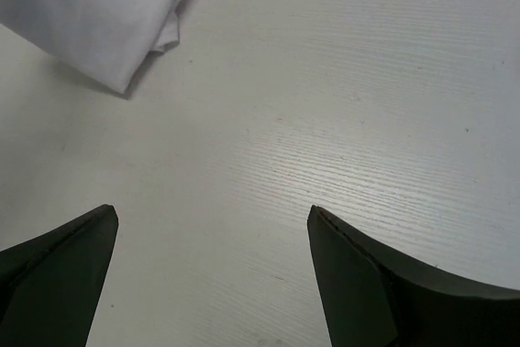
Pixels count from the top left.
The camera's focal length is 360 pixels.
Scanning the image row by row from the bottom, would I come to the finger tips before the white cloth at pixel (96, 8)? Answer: Yes.
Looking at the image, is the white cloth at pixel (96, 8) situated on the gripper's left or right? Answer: Left.
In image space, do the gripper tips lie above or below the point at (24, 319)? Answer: Above.
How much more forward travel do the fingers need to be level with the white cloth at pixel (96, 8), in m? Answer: 0.309 m.
